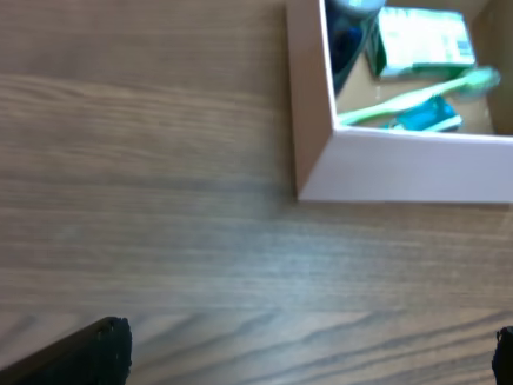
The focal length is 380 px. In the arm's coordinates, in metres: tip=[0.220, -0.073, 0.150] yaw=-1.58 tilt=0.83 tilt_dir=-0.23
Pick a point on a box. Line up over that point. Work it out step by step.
Box: at (491, 163)
Spot straight below the gripper: (251, 343)
Offset right in the image ≈ 0.129 m
Offset up in the image ≈ 0.102 m
Image right, in the arm's axes = (cos(yaw), sin(yaw)) = (cos(-1.58), sin(-1.58)) = (-0.009, -1.000)
Image up, in the arm's axes = (-sin(yaw), cos(yaw)) = (1.000, -0.009)
Move = offset right × image right + offset up × image up = 0.129 × (-0.009, -1.000) + 0.102 × (1.000, -0.009) = (0.101, -0.130) m
New position = tip + move = (0.220, -0.073) + (0.101, -0.130) = (0.321, -0.203) m
Length of the move = √(0.101² + (-0.130)²) = 0.165 m
Lined up to begin with (within 0.02 m)? 0.165 ≥ 0.02, so no
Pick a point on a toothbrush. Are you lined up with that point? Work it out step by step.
Toothbrush: at (478, 80)
Spot straight below the gripper: (251, 343)
Offset right in the image ≈ 0.182 m
Offset up in the image ≈ 0.217 m
Image right, in the arm's axes = (cos(yaw), sin(yaw)) = (cos(-1.58), sin(-1.58)) = (-0.009, -1.000)
Image up, in the arm's axes = (-sin(yaw), cos(yaw)) = (1.000, -0.009)
Move = offset right × image right + offset up × image up = 0.182 × (-0.009, -1.000) + 0.217 × (1.000, -0.009) = (0.215, -0.184) m
New position = tip + move = (0.220, -0.073) + (0.215, -0.184) = (0.435, -0.257) m
Length of the move = √(0.215² + (-0.184)²) = 0.283 m
Lined up (within 0.02 m)? 0.283 ≥ 0.02, so no
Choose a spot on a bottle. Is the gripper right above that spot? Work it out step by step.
Bottle: at (341, 18)
Spot straight below the gripper: (251, 343)
Offset right in the image ≈ 0.035 m
Offset up in the image ≈ 0.184 m
Image right, in the arm's axes = (cos(yaw), sin(yaw)) = (cos(-1.58), sin(-1.58)) = (-0.009, -1.000)
Image up, in the arm's axes = (-sin(yaw), cos(yaw)) = (1.000, -0.009)
Move = offset right × image right + offset up × image up = 0.035 × (-0.009, -1.000) + 0.184 × (1.000, -0.009) = (0.184, -0.037) m
New position = tip + move = (0.220, -0.073) + (0.184, -0.037) = (0.404, -0.110) m
Length of the move = √(0.184² + (-0.037)²) = 0.188 m
Lined up (within 0.02 m)? 0.188 ≥ 0.02, so no
